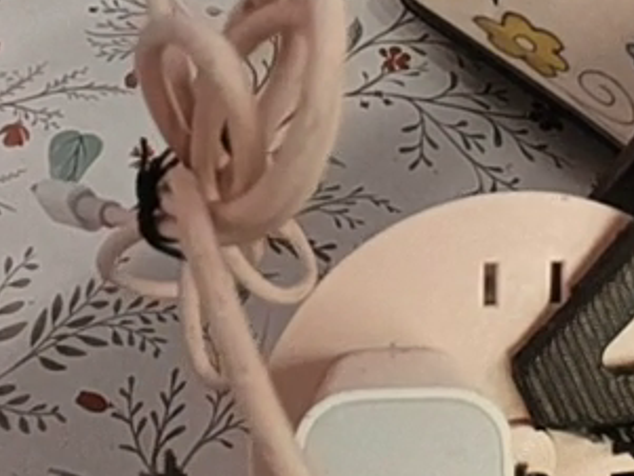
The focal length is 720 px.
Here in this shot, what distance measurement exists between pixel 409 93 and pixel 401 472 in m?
0.238

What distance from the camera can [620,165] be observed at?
16.4cm

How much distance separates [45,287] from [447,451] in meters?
0.172

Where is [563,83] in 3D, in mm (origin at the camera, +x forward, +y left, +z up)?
(312, -114, 70)

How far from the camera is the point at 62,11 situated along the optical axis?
28.4 centimetres

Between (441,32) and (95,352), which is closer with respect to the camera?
(95,352)

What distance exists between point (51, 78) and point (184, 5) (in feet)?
0.235

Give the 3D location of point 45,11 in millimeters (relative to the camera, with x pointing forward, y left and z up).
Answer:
(281, 117, 94)

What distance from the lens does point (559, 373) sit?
0.121 meters

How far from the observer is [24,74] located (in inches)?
10.34

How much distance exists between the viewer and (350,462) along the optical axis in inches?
3.38

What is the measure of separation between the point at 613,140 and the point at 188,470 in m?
0.220

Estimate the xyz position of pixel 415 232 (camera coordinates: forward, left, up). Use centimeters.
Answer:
(12.8, -1.8, 0.1)

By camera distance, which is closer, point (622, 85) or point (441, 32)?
point (441, 32)

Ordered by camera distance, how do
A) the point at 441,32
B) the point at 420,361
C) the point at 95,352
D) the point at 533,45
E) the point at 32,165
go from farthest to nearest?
the point at 533,45
the point at 441,32
the point at 32,165
the point at 95,352
the point at 420,361

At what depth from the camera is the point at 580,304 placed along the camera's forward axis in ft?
0.396

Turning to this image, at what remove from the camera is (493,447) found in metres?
0.085

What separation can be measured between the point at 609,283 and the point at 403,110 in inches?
7.53

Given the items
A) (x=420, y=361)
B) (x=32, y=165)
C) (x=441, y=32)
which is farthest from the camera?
(x=441, y=32)

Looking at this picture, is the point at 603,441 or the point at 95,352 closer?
the point at 603,441

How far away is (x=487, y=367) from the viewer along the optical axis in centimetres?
12.8

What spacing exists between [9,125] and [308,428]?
209 millimetres

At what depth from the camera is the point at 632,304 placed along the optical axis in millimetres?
118
